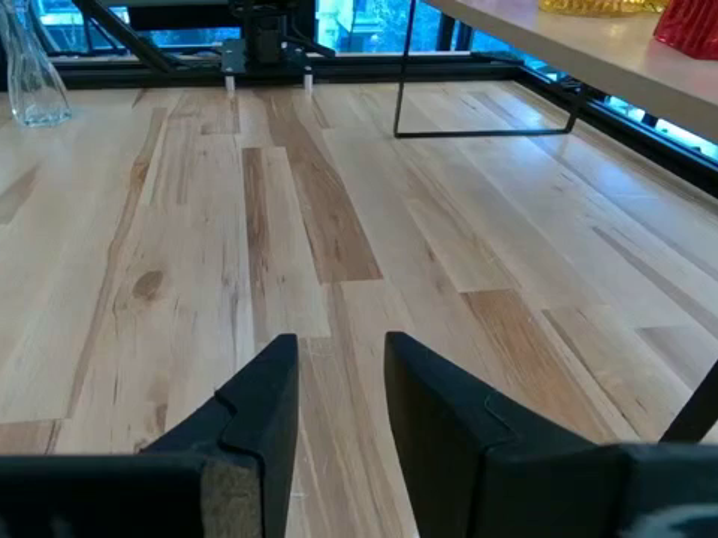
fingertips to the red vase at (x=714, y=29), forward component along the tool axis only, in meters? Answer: 0.138 meters
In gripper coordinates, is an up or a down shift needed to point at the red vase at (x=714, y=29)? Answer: Up
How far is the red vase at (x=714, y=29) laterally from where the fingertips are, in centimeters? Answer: Right by 17.1 centimeters
